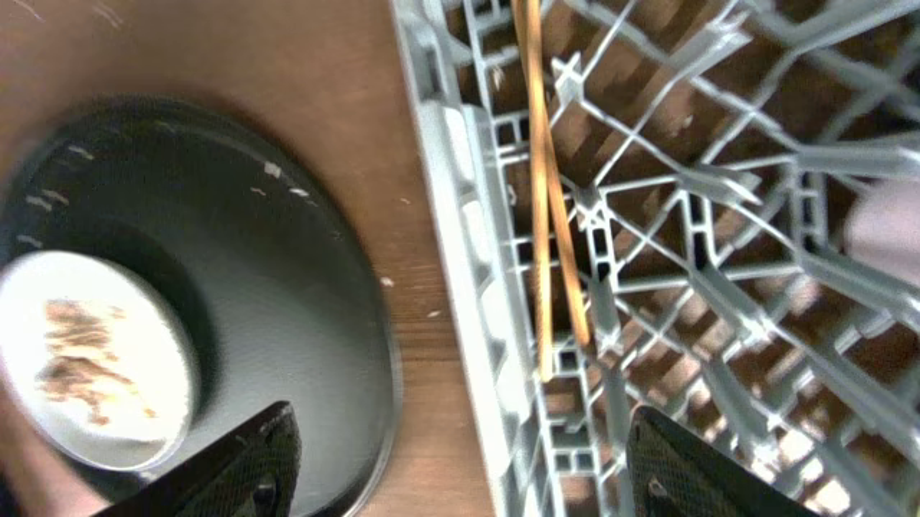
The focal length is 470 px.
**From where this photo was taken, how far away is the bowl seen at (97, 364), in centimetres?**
Around 37.0 cm.

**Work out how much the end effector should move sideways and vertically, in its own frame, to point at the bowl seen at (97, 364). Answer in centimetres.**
Left by 28.9 cm / down by 16.1 cm.

